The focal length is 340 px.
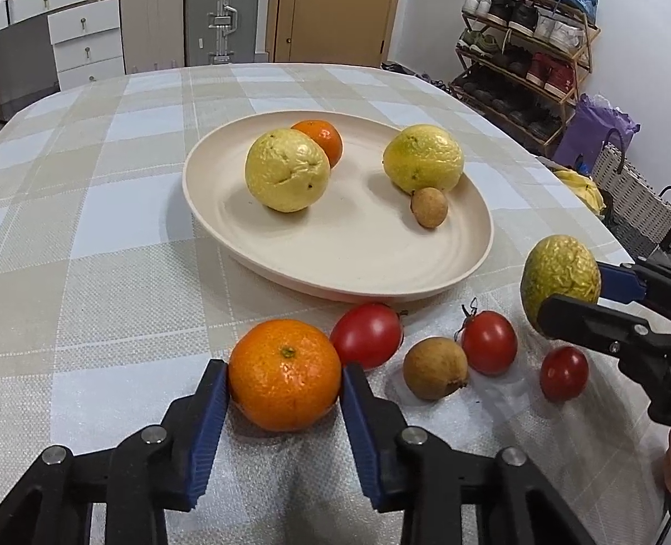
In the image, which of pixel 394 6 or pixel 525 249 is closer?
pixel 525 249

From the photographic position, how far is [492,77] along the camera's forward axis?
170.7 cm

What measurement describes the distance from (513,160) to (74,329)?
47.1 centimetres

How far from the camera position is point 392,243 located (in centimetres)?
20.1

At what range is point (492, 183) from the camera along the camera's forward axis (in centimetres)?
30.6

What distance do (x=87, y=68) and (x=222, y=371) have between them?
6.728 feet

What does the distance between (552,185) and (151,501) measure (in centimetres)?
47.6

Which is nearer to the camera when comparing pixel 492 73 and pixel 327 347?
pixel 327 347

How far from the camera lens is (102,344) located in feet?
0.40

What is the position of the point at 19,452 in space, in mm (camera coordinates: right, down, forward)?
(-122, 73, 77)

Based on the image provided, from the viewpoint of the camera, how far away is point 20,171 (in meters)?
0.19

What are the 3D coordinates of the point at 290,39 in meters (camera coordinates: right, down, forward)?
(-0.296, -1.952, 2.370)

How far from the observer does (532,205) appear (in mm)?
302

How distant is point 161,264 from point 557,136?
175.4cm

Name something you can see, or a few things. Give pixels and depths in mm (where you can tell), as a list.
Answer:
- orange mandarin (285, 374): 102 mm
- cream plate (349, 266): 181 mm
- shoe rack (522, 43): 1395 mm
- brown longan (430, 207): 212 mm
- small mandarin (318, 141)

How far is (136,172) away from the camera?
20.9 centimetres

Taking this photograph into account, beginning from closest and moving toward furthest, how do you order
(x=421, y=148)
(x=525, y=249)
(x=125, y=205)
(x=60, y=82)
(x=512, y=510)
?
(x=512, y=510) → (x=125, y=205) → (x=421, y=148) → (x=525, y=249) → (x=60, y=82)

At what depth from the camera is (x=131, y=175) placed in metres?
0.20
